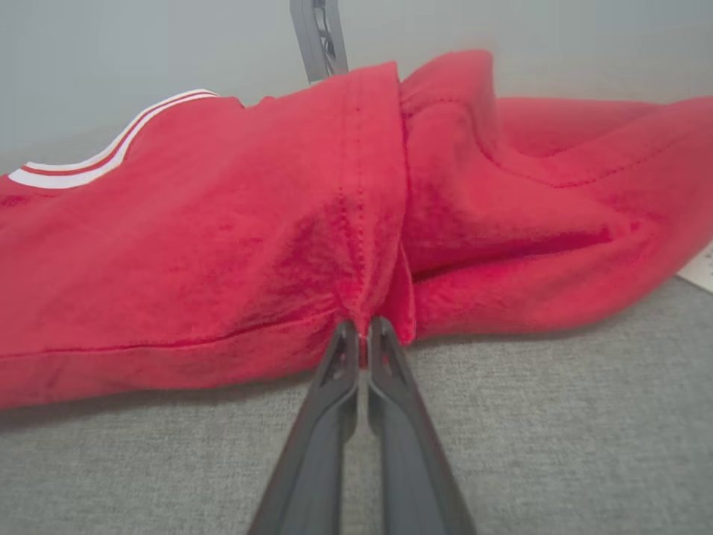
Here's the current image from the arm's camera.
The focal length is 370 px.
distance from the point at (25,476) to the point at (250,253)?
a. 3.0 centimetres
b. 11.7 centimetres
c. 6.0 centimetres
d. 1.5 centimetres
b
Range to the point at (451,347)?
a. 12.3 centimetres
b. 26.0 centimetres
a
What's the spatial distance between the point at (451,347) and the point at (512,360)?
1.9 centimetres
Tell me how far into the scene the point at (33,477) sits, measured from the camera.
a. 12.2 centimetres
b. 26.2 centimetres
a
